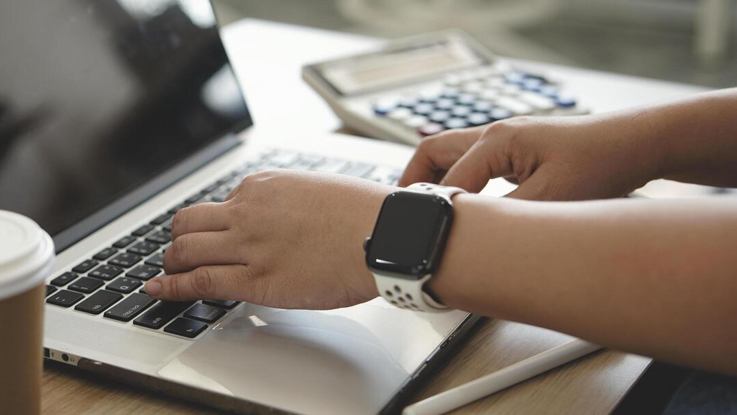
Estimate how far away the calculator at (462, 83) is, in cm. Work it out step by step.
Opposite edges: (303, 67), (585, 111)
Real size: about 29.8 cm
Size in the image = sqrt((585 - 303)^2 + (111 - 67)^2) = 285 px
Focal length: about 970 px
Distance = focal length * real size / size in the image = 970 * 29.8 / 285 = 101.4 cm
